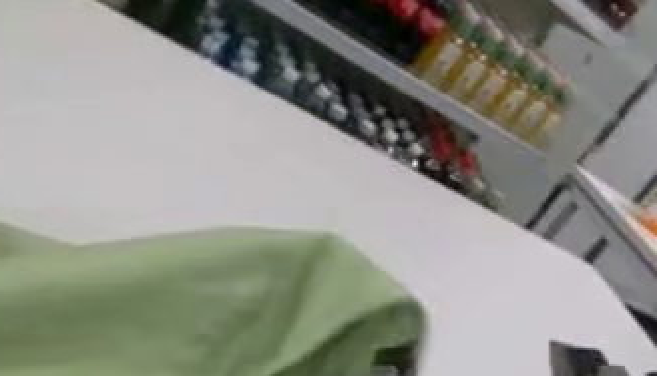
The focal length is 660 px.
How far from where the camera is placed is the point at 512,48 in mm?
1476

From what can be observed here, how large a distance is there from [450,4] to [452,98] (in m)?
0.216

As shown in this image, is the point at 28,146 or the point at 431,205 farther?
the point at 431,205

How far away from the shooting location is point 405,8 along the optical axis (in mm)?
1372

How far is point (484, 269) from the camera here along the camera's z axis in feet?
1.983

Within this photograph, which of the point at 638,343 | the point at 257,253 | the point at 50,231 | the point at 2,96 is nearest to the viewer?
the point at 257,253

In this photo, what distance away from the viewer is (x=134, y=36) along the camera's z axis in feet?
1.823

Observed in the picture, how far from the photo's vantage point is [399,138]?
1566 mm

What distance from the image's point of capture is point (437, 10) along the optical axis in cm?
139.6

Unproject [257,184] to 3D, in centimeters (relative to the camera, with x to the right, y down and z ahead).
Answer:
(-4.7, -0.3, 47.9)

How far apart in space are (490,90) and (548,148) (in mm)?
253

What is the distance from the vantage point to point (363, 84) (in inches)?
66.05

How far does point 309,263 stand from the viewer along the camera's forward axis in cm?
23.5

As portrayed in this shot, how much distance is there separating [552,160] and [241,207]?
4.379 ft

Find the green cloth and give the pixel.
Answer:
(54, 365)

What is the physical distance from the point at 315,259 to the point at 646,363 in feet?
1.920

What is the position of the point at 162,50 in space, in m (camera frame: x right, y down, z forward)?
(-0.131, -0.111, 0.567)

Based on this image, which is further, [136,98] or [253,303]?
[136,98]
